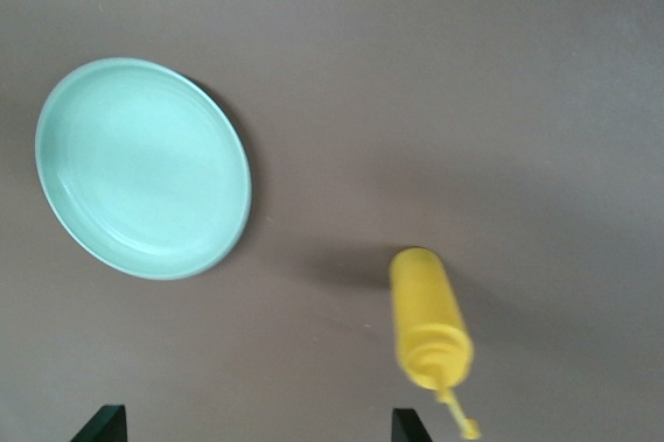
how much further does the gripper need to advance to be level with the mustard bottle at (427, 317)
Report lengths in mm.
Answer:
About 149 millimeters.
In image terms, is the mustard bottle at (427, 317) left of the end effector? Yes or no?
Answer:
No.
